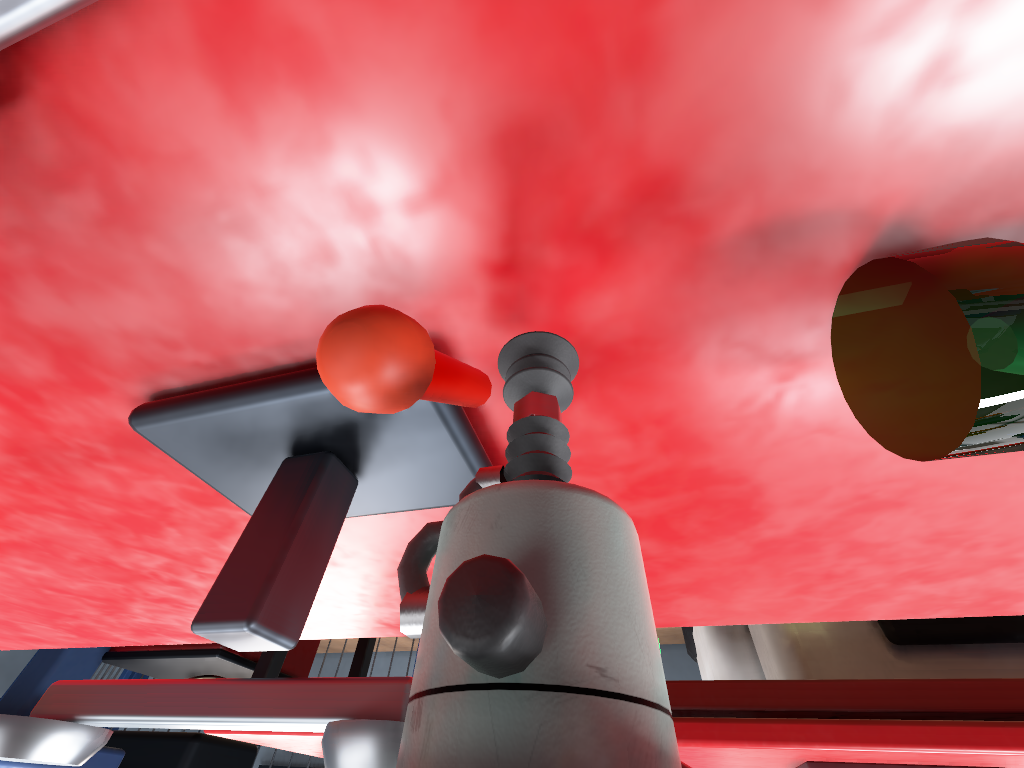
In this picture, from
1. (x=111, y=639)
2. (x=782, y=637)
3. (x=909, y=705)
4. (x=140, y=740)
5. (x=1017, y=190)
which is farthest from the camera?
(x=140, y=740)

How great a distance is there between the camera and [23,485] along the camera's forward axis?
29.7cm

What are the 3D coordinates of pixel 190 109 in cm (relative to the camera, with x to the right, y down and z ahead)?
(-10.3, -8.8, 13.0)

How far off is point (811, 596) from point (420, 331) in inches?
17.46

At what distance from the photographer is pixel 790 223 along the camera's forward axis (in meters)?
0.145

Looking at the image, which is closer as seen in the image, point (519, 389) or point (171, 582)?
point (519, 389)

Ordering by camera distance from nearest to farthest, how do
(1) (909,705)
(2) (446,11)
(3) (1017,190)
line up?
(2) (446,11), (3) (1017,190), (1) (909,705)

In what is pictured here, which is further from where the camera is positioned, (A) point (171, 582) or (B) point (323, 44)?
(A) point (171, 582)

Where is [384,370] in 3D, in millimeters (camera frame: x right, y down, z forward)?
(-27, -3, 87)

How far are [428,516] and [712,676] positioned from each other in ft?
8.282

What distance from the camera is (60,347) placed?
202 mm

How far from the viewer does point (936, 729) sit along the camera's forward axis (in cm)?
93.8

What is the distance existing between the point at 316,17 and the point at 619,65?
8.6cm

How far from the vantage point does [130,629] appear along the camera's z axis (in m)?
0.545

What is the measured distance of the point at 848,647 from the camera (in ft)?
5.119

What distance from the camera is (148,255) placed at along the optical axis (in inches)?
6.51

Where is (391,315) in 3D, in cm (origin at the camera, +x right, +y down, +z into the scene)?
(-2.7, -1.6, 9.2)

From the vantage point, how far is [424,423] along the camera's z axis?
0.658ft

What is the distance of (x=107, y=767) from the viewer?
4.711 feet

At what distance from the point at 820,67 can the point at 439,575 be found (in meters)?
0.164

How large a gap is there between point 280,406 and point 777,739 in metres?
1.403

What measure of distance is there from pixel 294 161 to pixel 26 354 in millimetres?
196
